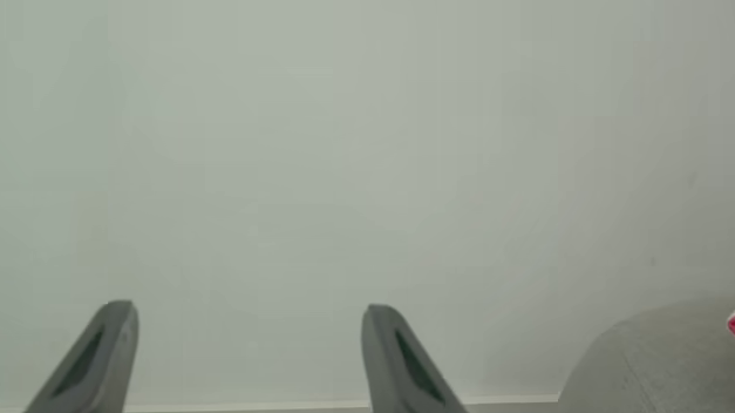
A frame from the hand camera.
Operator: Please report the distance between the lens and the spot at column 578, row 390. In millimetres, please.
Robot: 452 millimetres
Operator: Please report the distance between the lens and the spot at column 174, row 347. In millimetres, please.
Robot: 747 millimetres
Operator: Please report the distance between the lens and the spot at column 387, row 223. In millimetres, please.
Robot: 674 millimetres
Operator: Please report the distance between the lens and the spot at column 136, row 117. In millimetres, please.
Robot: 637 millimetres
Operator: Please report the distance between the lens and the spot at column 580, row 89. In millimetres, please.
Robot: 619 millimetres
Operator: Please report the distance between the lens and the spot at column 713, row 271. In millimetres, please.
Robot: 683 millimetres
